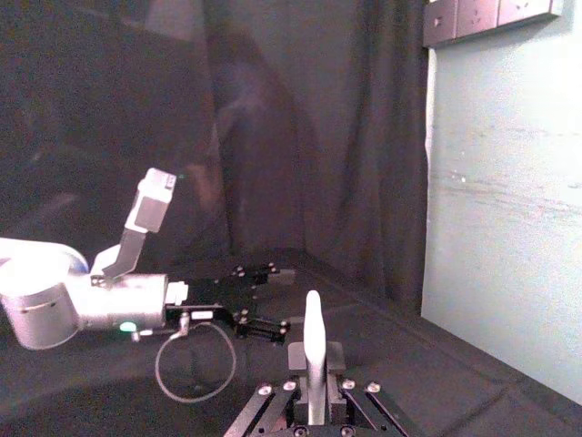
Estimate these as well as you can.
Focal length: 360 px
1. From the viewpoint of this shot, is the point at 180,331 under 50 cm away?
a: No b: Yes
b: Yes
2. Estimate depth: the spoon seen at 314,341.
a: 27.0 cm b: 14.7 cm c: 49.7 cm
b: 14.7 cm
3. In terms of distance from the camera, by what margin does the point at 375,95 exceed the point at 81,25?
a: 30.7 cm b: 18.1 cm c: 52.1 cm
b: 18.1 cm
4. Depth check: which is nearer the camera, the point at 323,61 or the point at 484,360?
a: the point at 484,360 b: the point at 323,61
a: the point at 484,360
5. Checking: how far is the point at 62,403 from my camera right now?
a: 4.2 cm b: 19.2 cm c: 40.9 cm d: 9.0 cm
c: 40.9 cm
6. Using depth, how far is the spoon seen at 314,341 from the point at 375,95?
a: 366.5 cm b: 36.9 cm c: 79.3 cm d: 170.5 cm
c: 79.3 cm
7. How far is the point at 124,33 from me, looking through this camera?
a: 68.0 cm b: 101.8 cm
a: 68.0 cm
